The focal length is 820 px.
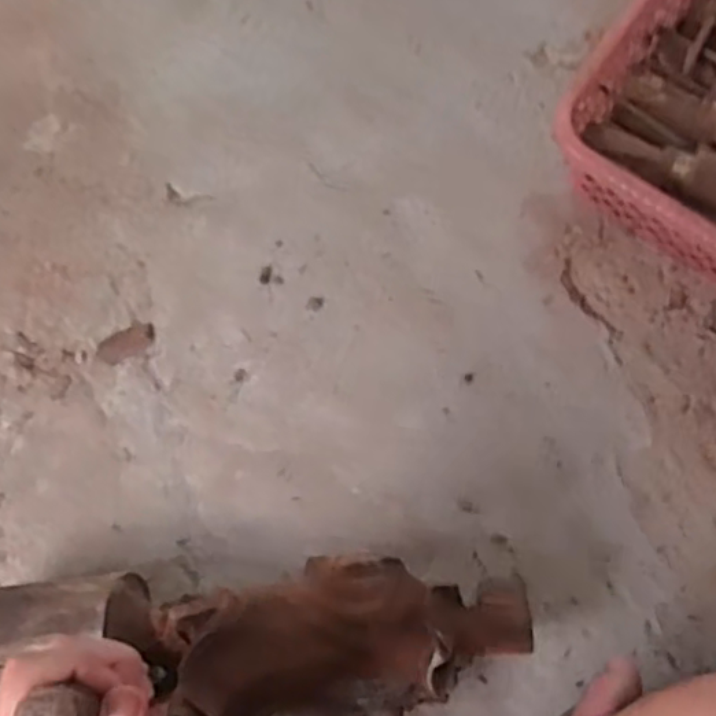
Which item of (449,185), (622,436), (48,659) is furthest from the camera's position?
(449,185)

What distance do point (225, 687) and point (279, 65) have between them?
17.69 inches

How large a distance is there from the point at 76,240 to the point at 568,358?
36.5 cm

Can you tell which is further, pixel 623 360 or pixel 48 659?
pixel 623 360

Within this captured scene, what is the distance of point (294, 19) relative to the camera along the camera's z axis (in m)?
0.67

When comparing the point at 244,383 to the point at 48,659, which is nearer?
the point at 48,659

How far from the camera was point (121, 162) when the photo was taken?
2.138 ft

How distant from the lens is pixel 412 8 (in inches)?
26.71

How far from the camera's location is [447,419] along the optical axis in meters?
0.57

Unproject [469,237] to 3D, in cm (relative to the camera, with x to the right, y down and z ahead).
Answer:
(8.3, -8.4, 61.3)

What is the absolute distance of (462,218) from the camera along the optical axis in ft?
2.03

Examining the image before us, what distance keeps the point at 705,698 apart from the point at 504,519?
221 mm

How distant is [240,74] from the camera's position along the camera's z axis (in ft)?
2.16

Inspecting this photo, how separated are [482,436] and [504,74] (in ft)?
0.93

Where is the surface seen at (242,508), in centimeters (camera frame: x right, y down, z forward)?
(-7.8, 10.5, 56.3)

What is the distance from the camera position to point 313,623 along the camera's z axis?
0.46 m

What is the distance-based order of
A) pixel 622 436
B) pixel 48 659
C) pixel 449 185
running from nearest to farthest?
1. pixel 48 659
2. pixel 622 436
3. pixel 449 185

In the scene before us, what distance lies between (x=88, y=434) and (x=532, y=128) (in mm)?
393

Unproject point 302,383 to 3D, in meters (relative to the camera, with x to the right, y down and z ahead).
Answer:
(-0.037, 0.021, 0.587)

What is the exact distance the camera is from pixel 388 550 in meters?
0.55

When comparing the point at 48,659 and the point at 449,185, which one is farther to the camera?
the point at 449,185

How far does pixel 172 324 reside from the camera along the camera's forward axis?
61.2 centimetres

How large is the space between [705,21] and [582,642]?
17.78 inches
